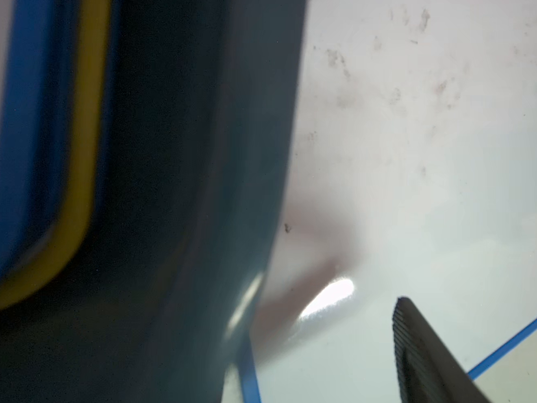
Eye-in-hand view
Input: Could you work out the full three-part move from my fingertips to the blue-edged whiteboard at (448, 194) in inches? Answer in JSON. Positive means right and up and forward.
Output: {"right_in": 3.2, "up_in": 0.3, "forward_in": 2.5}
